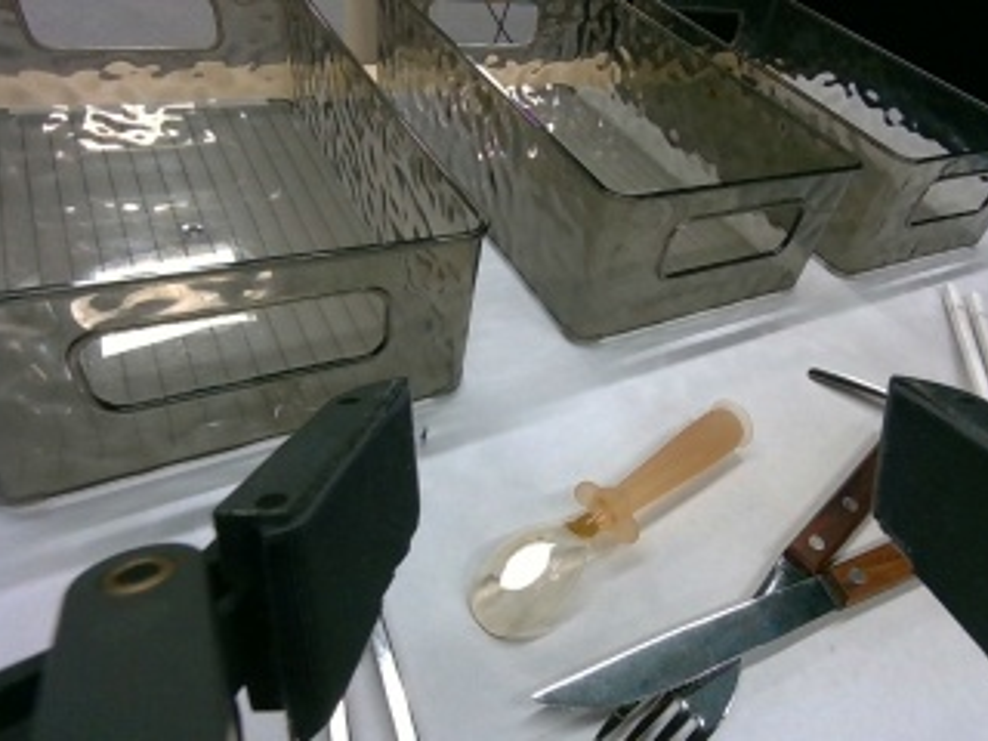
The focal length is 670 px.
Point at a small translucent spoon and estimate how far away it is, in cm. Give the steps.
Position in the image: (529, 572)
Opposite edges: (580, 485), (631, 539)
Span in pixels = √((631 - 580)² + (539 - 485)²) = 74 px
Physical span ≈ 2.5 cm
Distance from the camera = focal length · physical span / span in pixels = 670 · 2.5 / 74 = 22.6 cm
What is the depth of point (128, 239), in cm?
28.7
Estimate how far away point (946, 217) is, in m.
0.407
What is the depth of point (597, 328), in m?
0.297
